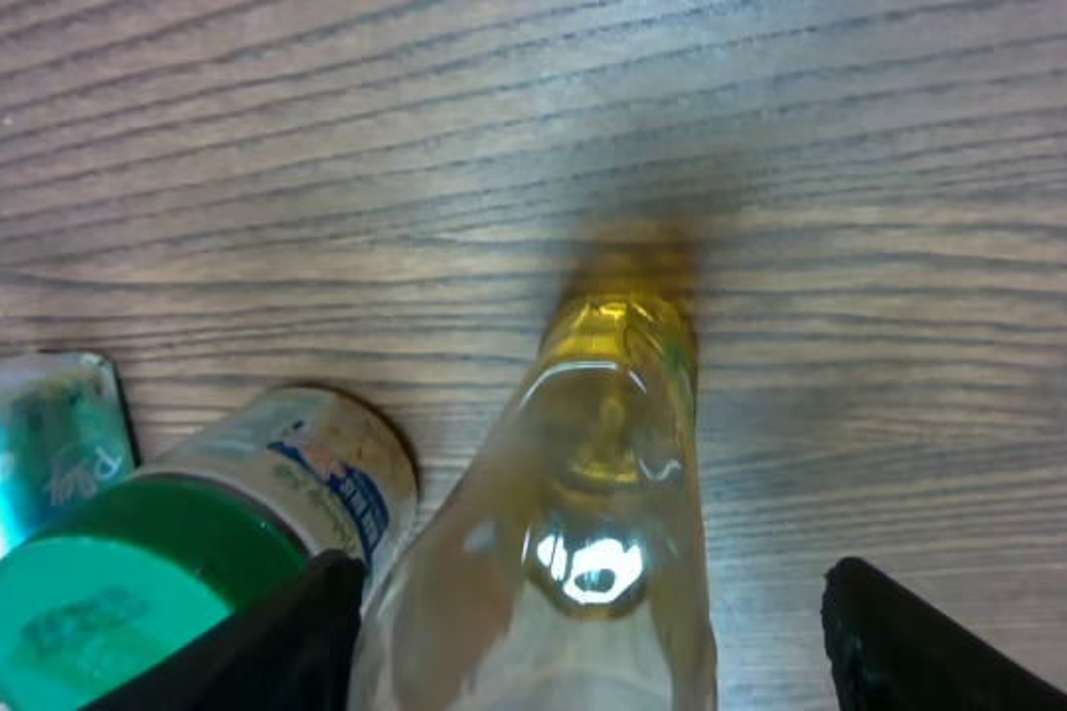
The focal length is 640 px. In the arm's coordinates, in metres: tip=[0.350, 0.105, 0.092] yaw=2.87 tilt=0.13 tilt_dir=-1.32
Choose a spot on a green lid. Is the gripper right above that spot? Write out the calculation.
Green lid: at (164, 553)
Spot straight below the gripper: (631, 365)
Offset right in the image ≈ -0.089 m
Offset up in the image ≈ -0.015 m
Image right, in the arm's axes = (cos(yaw), sin(yaw)) = (cos(2.87), sin(2.87)) = (-0.963, 0.268)
Image up, in the arm's axes = (-sin(yaw), cos(yaw)) = (-0.268, -0.963)
Move = offset right × image right + offset up × image up = -0.089 × (-0.963, 0.268) + (-0.015) × (-0.268, -0.963) = (0.090, -0.009) m
Target = tip + move = (0.350, 0.105) + (0.090, -0.009) = (0.440, 0.096) m
Length of the move = √(0.090² + (-0.009)²) = 0.090 m
Lined up (within 0.02 m)? 0.090 ≥ 0.02, so no
